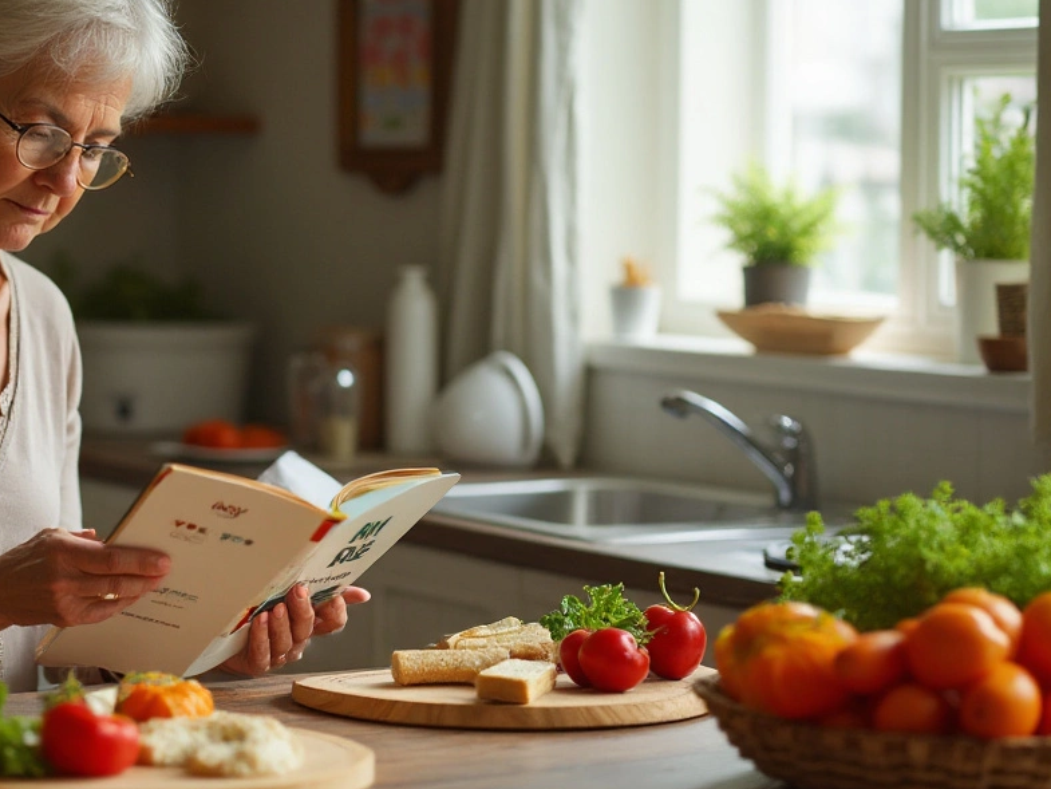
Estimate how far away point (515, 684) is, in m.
1.76
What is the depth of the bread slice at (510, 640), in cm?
189.0
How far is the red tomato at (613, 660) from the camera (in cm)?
178.5
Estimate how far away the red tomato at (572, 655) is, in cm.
182.7
